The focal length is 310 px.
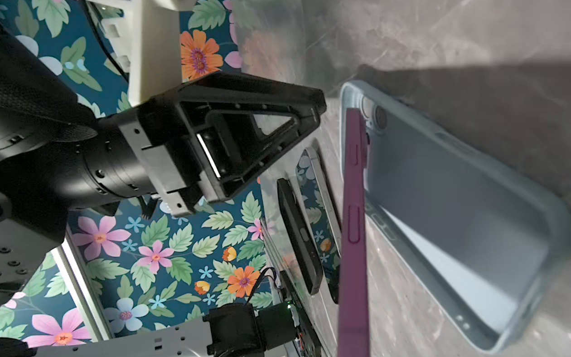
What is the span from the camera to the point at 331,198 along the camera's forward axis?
0.940 ft

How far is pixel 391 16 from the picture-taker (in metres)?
0.159

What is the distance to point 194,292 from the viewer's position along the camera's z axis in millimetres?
839

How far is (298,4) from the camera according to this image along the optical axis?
284mm

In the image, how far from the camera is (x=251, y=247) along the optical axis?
844 millimetres

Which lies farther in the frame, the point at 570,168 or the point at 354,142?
the point at 354,142

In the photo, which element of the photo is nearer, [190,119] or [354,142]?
[354,142]

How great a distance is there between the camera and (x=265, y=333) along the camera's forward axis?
0.504 meters

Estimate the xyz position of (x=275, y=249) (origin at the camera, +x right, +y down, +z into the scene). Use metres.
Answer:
(-0.014, 0.146, 0.668)

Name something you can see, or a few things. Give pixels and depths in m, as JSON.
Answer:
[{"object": "phone", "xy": [354, 247], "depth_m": 0.088}]

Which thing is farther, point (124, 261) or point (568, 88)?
point (124, 261)

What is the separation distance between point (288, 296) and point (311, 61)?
1.348 ft

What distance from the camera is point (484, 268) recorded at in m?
0.115

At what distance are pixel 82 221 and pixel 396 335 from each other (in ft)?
2.372

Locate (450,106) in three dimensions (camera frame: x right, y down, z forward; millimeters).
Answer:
(74, -30, 127)

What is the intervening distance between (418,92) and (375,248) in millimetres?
113

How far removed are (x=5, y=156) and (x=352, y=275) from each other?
0.704 ft

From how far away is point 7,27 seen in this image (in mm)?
644
